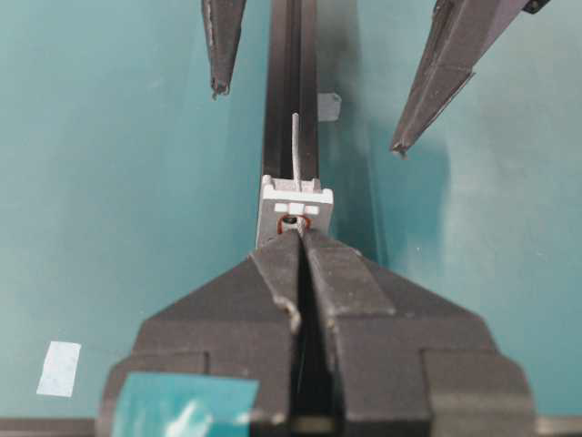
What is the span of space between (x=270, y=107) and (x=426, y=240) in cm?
8.0

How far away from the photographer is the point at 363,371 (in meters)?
0.07

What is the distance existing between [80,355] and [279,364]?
13.6cm

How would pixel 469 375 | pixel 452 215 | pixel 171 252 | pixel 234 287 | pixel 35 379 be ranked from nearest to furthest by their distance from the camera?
pixel 469 375 < pixel 234 287 < pixel 35 379 < pixel 171 252 < pixel 452 215

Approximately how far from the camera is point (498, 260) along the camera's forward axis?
0.752 ft

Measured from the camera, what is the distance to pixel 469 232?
0.773 feet

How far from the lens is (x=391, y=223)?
0.769 feet

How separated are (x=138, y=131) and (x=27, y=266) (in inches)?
2.91

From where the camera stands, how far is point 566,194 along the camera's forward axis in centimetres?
25.4

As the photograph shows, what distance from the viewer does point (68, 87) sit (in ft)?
0.85

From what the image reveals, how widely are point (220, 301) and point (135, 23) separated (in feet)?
0.78

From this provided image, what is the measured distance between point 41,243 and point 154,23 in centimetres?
13.5

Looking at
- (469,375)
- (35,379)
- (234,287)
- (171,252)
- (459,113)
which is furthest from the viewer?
(459,113)

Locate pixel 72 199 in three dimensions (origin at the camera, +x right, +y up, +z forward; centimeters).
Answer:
(-8.2, 1.0, 22.5)

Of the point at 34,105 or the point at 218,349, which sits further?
the point at 34,105

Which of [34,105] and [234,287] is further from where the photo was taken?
[34,105]

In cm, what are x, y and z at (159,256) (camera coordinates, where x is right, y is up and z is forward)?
(-4.6, -1.1, 21.5)

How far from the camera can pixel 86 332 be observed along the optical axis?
195mm

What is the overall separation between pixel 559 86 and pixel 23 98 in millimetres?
255

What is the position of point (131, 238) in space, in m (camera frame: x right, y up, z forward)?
(-0.057, -0.004, 0.218)

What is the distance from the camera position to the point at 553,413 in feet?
0.64

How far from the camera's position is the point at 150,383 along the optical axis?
70 millimetres

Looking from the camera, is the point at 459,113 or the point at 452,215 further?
the point at 459,113
